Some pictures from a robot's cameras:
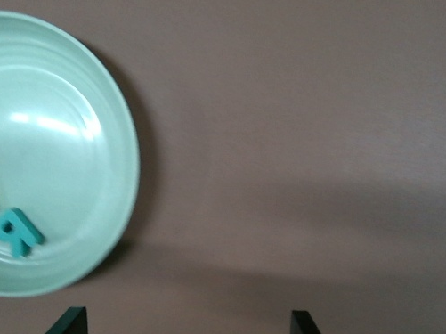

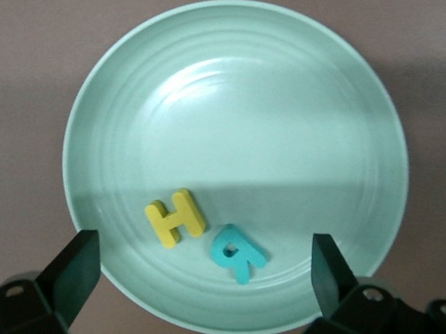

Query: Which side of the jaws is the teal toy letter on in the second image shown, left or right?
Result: right
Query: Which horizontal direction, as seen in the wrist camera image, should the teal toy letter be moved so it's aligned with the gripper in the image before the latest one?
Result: right
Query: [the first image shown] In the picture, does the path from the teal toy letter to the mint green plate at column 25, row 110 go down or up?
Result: up
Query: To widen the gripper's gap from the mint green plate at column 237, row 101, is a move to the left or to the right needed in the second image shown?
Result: left
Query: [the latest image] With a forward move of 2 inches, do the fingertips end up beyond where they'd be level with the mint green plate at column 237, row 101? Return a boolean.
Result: false
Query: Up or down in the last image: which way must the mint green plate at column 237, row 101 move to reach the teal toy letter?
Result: down
